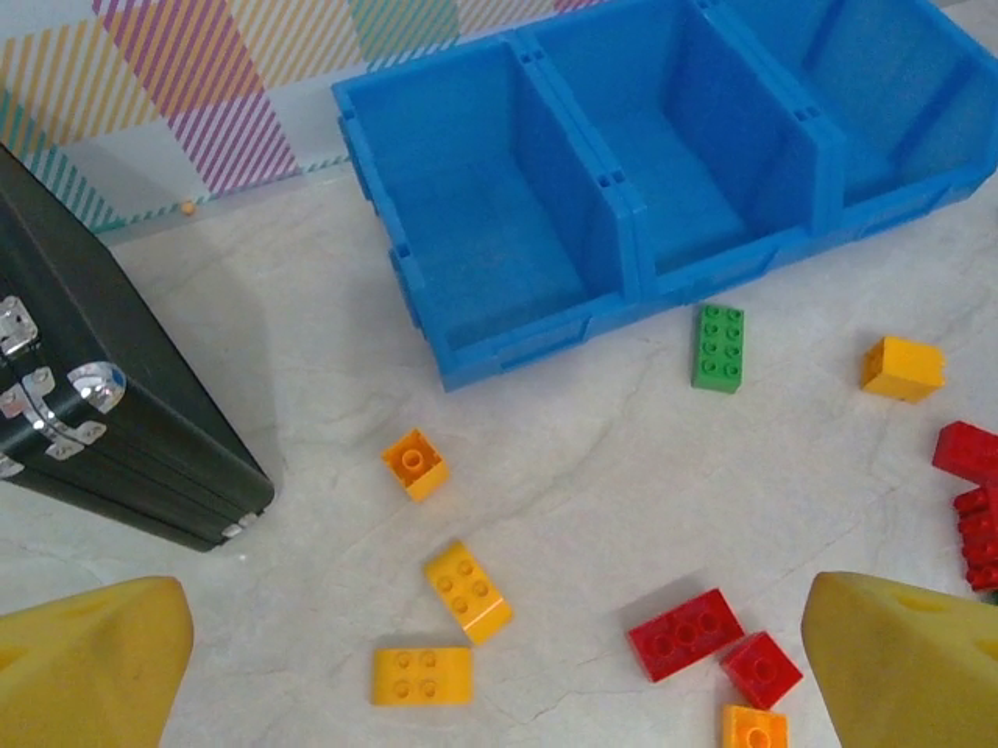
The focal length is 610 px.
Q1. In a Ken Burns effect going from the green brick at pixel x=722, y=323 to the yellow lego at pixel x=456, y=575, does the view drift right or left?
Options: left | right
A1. left

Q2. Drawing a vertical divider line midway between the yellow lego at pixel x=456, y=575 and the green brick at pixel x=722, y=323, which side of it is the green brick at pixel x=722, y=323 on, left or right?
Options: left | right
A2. right

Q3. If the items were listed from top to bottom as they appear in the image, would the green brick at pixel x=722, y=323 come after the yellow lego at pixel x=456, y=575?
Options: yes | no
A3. no

